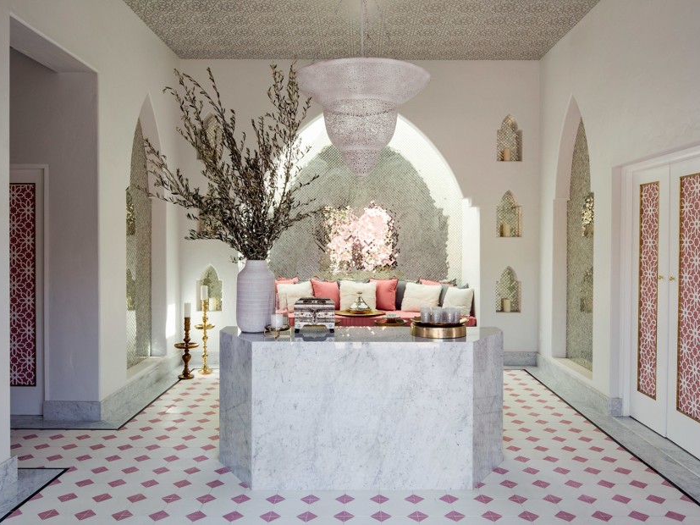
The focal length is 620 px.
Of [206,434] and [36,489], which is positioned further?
[206,434]

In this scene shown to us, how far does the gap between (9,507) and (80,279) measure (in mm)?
2057

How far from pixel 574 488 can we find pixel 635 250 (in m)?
2.24

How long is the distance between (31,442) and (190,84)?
4540 mm

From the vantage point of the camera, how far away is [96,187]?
5.04 m

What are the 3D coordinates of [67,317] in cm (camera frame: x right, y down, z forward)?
(-231, 45, 506)

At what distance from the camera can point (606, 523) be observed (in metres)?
3.21

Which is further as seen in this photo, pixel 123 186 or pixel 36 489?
pixel 123 186

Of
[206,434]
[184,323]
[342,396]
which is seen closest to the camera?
[342,396]

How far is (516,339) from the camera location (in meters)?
7.38

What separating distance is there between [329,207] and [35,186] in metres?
4.24

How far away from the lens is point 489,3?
5547mm

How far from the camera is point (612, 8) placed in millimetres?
5246

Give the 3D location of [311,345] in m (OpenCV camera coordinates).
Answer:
(-0.23, 0.49, 3.63)

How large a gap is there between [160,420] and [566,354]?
14.1 ft

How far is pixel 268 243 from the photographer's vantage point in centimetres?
406

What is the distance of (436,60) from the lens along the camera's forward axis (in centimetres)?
736

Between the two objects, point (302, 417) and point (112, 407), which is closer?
point (302, 417)

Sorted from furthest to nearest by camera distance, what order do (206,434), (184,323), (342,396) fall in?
(184,323) > (206,434) > (342,396)

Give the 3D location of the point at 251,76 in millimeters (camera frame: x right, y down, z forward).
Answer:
(-1170, -2213, 7379)

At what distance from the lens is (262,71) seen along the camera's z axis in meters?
7.36

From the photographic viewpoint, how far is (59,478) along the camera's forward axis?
3.86 m

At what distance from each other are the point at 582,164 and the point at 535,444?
3193 mm
